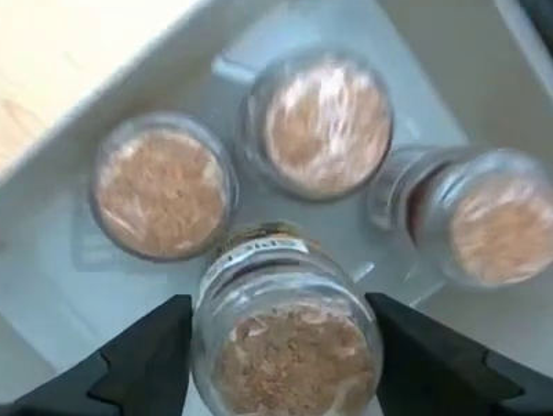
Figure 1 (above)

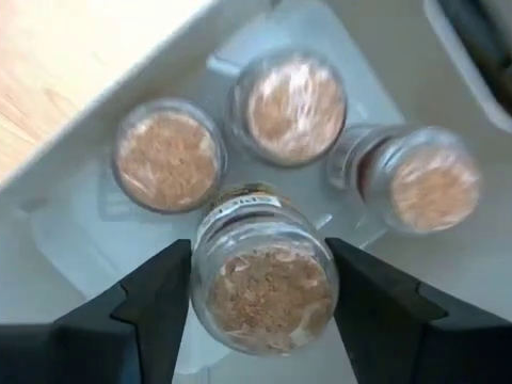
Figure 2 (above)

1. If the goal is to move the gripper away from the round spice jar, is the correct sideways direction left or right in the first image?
right
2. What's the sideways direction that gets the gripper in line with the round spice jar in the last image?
left
